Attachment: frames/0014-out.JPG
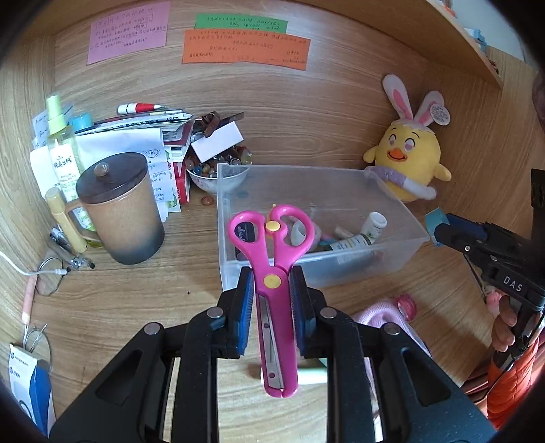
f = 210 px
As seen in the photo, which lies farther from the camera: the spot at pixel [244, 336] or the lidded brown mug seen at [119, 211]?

The lidded brown mug seen at [119, 211], by depth.

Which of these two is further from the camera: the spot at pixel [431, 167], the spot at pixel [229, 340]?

Farther: the spot at pixel [431, 167]

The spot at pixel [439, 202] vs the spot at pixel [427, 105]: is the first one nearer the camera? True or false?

false

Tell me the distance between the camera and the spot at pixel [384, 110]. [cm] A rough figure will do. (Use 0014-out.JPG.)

The depth is 38 centimetres.

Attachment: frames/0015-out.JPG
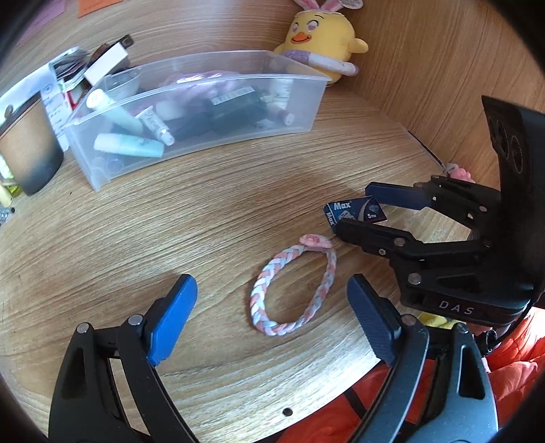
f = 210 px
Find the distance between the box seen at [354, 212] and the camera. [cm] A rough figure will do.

Roughly 16 centimetres from the viewpoint.

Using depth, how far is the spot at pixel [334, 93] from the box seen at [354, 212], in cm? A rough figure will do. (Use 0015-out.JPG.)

roughly 32 centimetres

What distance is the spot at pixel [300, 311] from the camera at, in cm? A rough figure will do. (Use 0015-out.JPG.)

Approximately 12 centimetres.

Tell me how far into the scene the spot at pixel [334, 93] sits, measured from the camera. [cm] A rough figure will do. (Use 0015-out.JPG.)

Estimated at 35 centimetres.

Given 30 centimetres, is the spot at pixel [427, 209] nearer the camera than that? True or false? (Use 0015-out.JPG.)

true

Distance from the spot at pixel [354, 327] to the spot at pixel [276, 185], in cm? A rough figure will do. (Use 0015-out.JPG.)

I'd say 13 centimetres.

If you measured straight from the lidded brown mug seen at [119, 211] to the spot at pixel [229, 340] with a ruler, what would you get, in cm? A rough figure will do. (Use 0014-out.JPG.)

Just about 18 centimetres.

